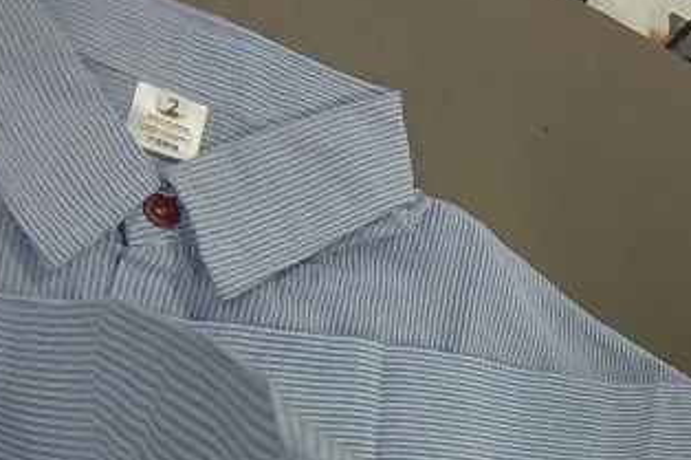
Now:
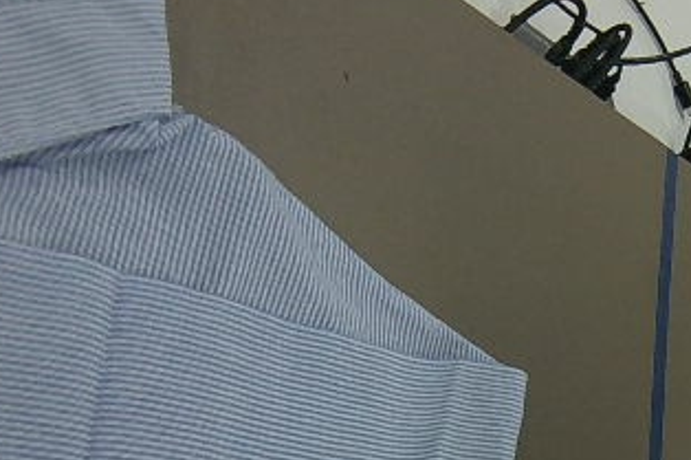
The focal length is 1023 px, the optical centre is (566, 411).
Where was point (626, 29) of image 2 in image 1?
out of view
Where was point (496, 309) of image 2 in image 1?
[685, 328]
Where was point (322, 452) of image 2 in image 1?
out of view
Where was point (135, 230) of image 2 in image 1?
[392, 304]
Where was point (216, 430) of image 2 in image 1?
out of view
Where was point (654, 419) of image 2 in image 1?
out of view
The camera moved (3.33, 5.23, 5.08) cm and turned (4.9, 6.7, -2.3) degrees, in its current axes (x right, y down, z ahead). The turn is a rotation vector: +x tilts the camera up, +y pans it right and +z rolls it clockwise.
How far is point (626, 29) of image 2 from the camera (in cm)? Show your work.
In image 1: out of view, so can't triangulate
Depth ≈ 65.5 cm
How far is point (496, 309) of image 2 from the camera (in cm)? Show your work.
In image 1: (685, 328)
Lens distortion: small
With the camera's turn undone = (685, 328) rotated by (-4.9, -6.7, 2.3) degrees = (566, 418)
Parallax in y = 418 − 309 = 109 px
Pixels from centre = 418 − 411 = 7 px
Depth = (focal length × move down − pixels from centre × move ahead) / parallax = (1023 × 5.23 − 7 × 5.08) / 109 = (5350.29 − 35.56) / 109 = 5314.73 / 109 = 48.8 cm
